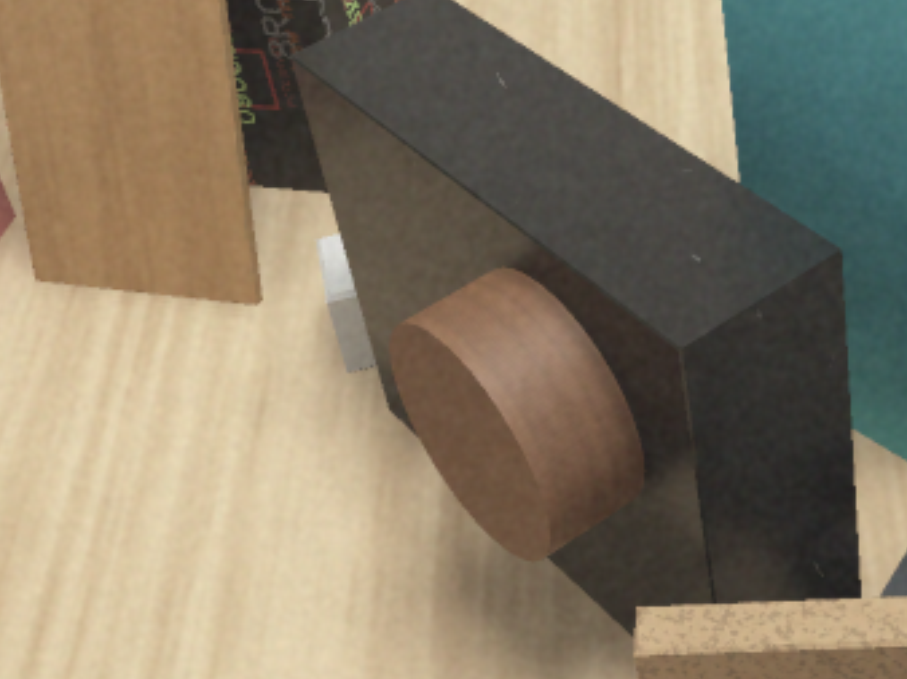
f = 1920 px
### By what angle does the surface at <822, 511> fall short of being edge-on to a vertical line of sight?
0 degrees

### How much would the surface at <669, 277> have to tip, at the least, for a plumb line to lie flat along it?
90 degrees

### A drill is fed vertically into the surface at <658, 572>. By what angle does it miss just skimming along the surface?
0 degrees

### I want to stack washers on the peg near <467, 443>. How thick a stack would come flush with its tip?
2.2cm

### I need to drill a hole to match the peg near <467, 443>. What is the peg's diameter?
5.2cm

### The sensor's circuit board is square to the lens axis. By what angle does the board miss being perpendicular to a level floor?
40 degrees

